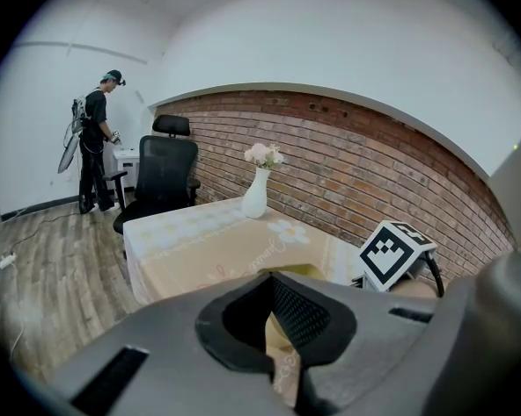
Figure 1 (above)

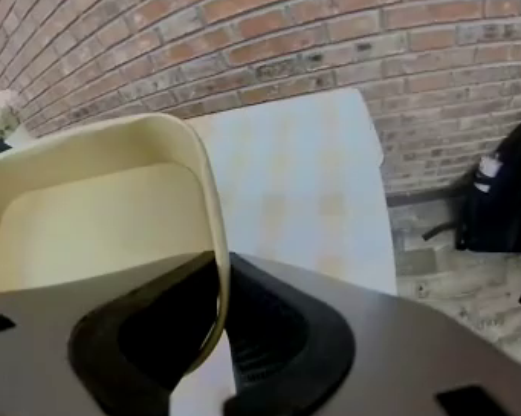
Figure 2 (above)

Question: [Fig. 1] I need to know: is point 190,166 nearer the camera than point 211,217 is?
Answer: No.

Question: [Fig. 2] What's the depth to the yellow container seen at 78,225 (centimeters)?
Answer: 13.1 centimetres.

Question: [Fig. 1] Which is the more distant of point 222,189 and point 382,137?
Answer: Point 222,189.

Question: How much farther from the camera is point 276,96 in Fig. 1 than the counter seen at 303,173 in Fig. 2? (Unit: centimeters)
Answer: 41.0 centimetres.

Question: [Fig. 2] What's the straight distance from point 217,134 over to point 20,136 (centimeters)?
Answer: 42.2 centimetres.

